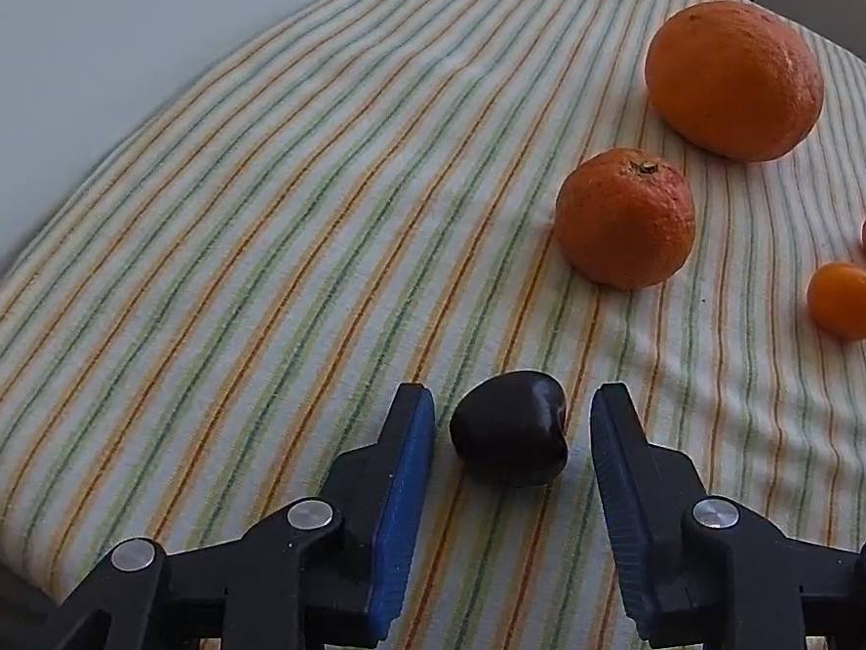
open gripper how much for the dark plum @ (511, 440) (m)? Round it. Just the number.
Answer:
0.02
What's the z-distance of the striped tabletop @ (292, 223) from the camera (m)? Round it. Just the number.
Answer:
0.15
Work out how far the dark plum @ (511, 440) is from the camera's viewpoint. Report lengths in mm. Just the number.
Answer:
109
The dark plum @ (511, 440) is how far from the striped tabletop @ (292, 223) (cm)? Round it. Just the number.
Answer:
8
